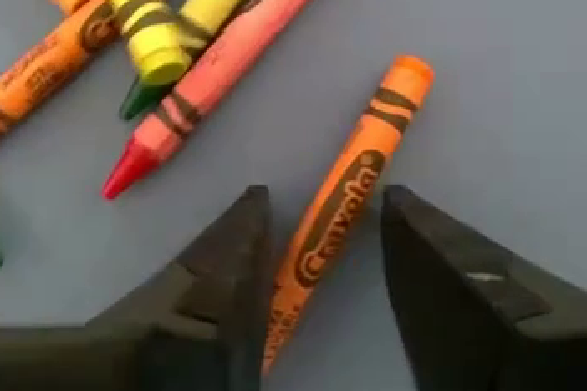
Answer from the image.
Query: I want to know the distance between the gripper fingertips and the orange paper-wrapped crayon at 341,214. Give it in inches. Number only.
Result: 0.2
